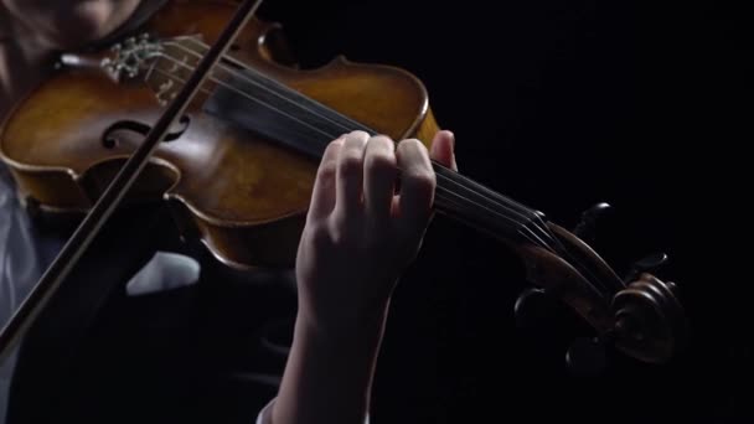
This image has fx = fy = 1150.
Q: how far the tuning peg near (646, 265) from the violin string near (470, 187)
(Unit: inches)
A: About 5 in
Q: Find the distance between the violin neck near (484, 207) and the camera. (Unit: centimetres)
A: About 72 cm
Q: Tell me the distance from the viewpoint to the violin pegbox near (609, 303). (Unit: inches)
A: About 27 in
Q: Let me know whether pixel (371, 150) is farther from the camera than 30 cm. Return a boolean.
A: True
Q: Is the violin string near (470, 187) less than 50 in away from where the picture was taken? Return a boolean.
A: True
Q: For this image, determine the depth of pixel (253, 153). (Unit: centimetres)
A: About 86 cm
